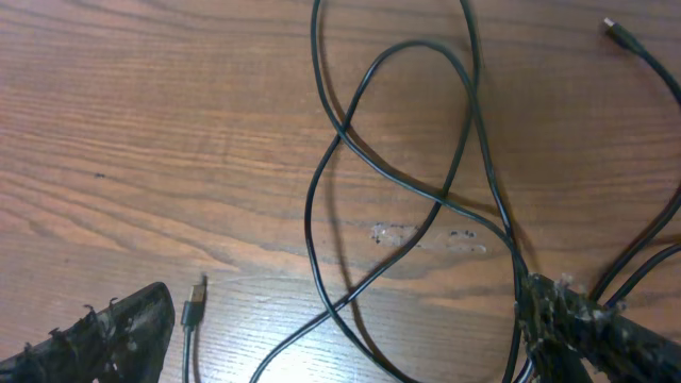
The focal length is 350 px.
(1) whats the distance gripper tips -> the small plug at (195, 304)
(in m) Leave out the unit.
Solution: 0.216
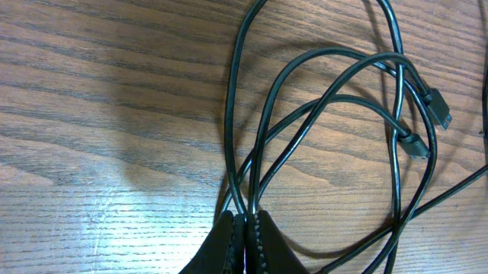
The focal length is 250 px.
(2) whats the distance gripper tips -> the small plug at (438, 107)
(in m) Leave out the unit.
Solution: 0.168
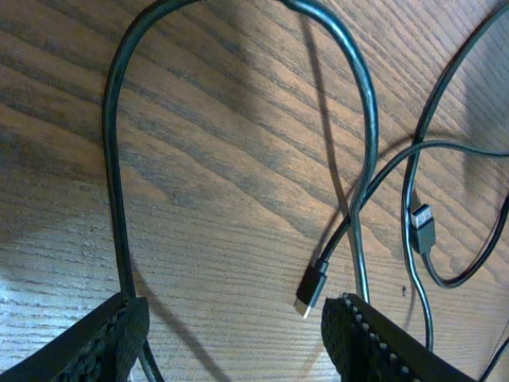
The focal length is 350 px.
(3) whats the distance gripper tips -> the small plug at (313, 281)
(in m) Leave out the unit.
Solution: 0.103
